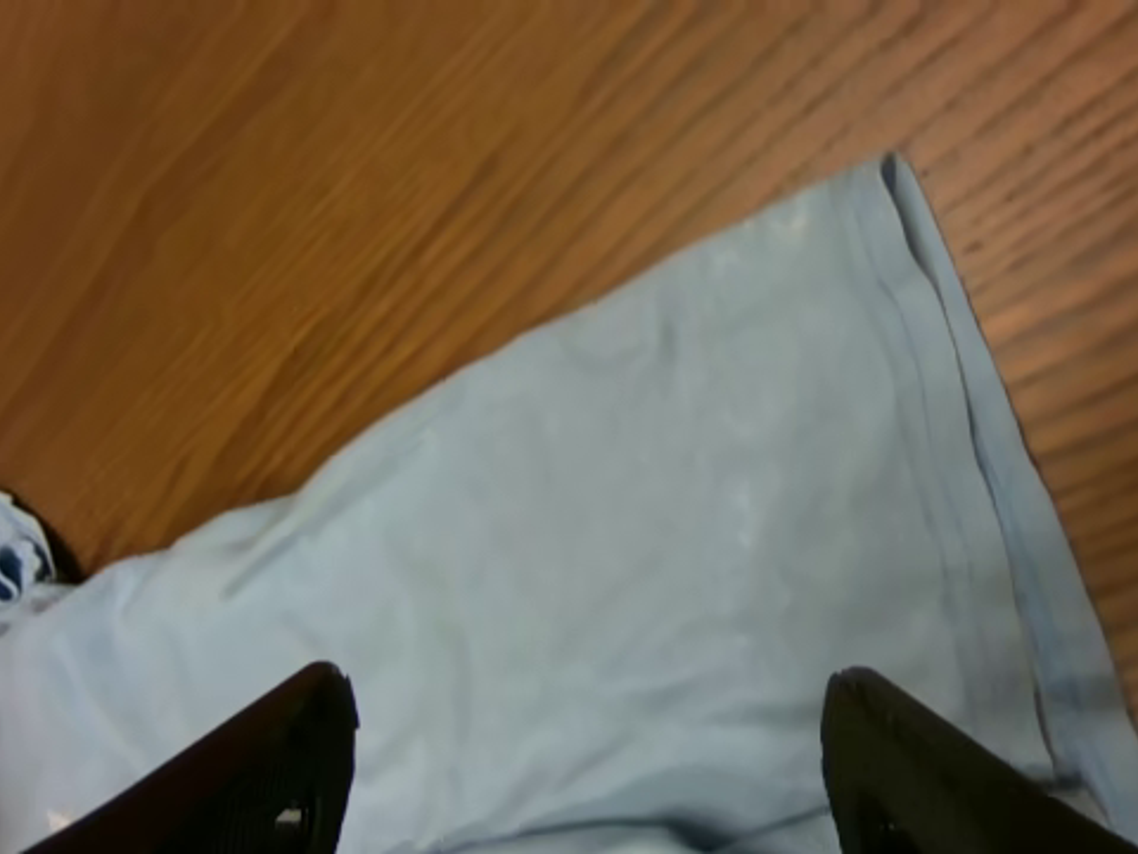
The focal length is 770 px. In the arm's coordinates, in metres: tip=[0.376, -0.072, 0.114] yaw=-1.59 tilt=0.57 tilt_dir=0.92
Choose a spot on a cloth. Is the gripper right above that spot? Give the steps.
Cloth: pixel (705, 506)
Spot straight below the gripper: (799, 513)
Error right in the image ≈ -0.026 m
Error up in the image ≈ 0.000 m
Image right, in the arm's axes = (cos(yaw), sin(yaw)) = (cos(-1.59), sin(-1.59)) = (-0.019, -1.000)
Image up, in the arm's axes = (-sin(yaw), cos(yaw)) = (1.000, -0.019)
Move = error right · image right + error up · image up = -0.026 · (-0.019, -1.000) + 0.000 · (1.000, -0.019) = (0.000, 0.026) m
Goal = tip + move = (0.376, -0.072) + (0.000, 0.026) = (0.376, -0.046) m
Length of the move = √(0.000² + 0.026²) = 0.026 m
Lined up (within 0.02 m)? 0.026 ≥ 0.02, so no
